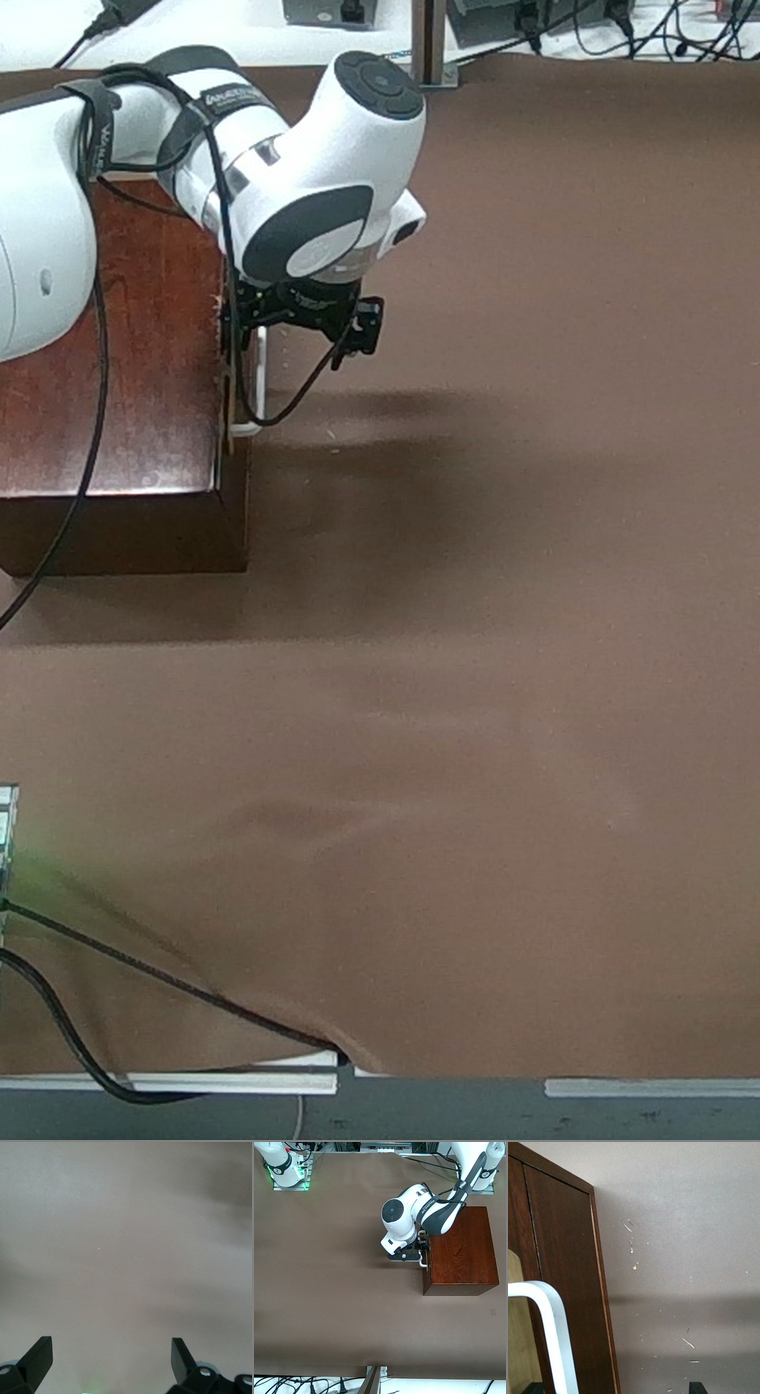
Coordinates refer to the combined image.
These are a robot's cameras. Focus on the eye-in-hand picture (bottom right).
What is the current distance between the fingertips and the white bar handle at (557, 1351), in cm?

About 5.5 cm straight-line.

